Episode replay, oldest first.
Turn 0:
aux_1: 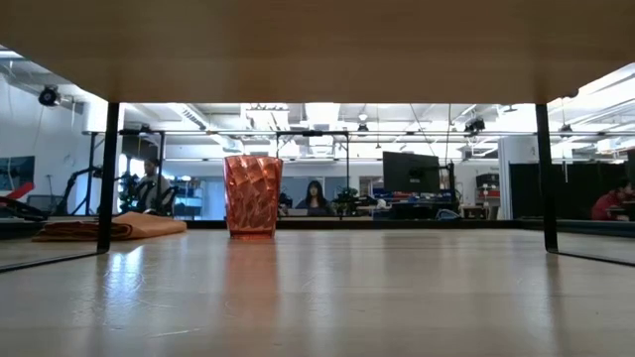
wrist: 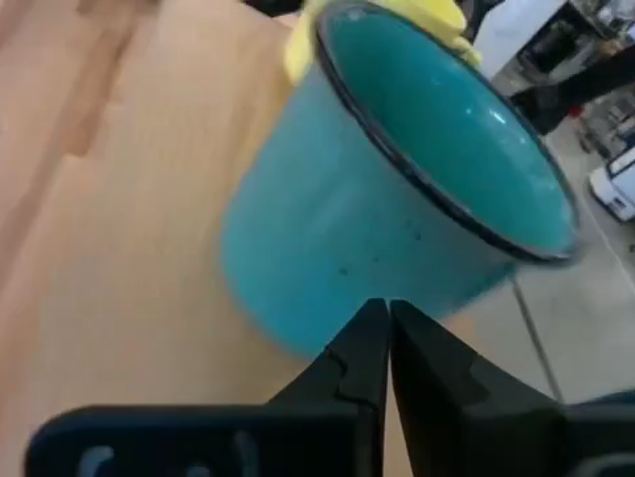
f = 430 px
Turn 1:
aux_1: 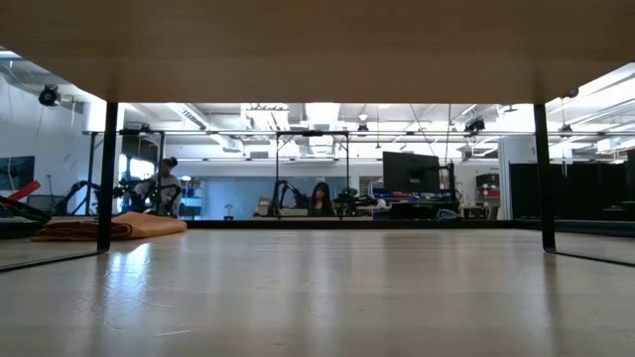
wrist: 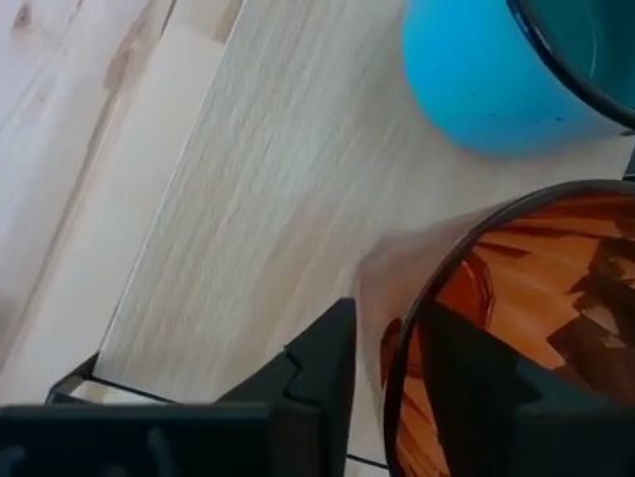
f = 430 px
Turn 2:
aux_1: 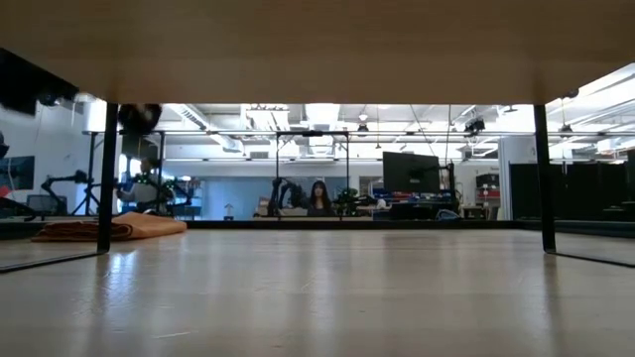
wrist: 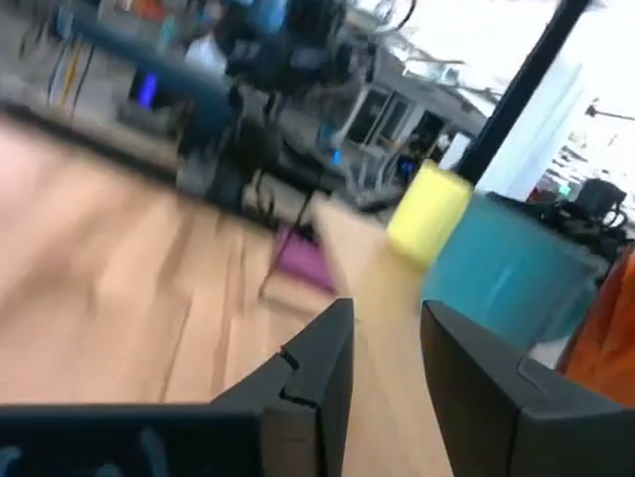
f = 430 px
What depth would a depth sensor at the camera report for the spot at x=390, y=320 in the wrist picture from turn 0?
9.3 cm
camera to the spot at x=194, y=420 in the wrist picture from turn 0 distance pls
3.5 cm
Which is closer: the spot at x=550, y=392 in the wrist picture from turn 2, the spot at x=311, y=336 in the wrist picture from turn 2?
the spot at x=550, y=392 in the wrist picture from turn 2
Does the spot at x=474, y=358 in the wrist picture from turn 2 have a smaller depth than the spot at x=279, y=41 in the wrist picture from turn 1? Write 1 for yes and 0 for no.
1
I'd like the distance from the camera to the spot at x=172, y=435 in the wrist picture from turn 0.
3.5 cm
